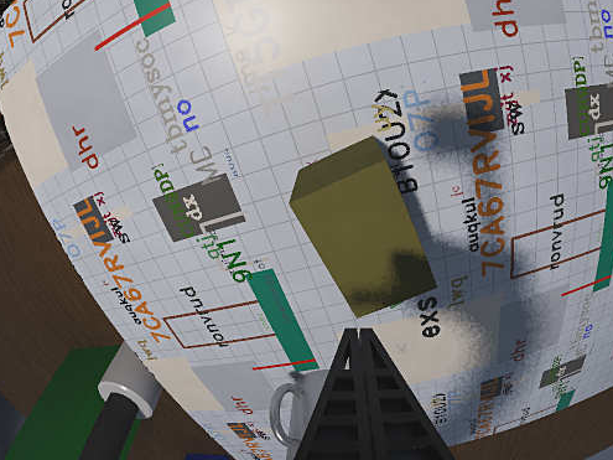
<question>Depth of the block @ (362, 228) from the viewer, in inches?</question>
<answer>7.8 in</answer>
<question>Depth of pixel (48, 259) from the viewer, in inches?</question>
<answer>58.7 in</answer>
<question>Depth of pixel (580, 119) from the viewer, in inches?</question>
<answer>8.2 in</answer>
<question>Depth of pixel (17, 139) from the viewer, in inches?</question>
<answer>9.8 in</answer>
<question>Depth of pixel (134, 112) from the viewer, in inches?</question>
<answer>9.3 in</answer>
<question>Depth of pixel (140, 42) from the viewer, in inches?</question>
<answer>8.3 in</answer>
